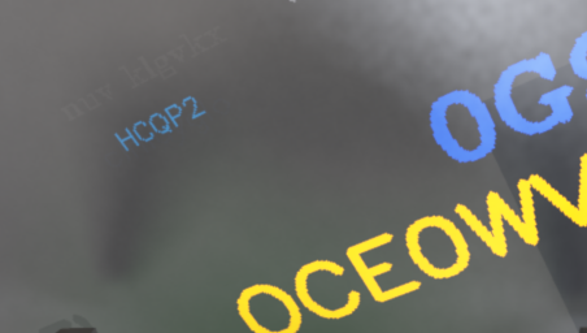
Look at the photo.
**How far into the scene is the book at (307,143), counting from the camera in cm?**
11 cm

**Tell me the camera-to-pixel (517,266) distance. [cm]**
12 cm

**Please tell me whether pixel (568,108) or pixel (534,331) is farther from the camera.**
pixel (534,331)

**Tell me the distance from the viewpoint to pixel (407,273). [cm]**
12 cm

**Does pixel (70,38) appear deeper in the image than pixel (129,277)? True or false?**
false

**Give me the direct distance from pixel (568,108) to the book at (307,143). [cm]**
4 cm

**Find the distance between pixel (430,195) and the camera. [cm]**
12 cm

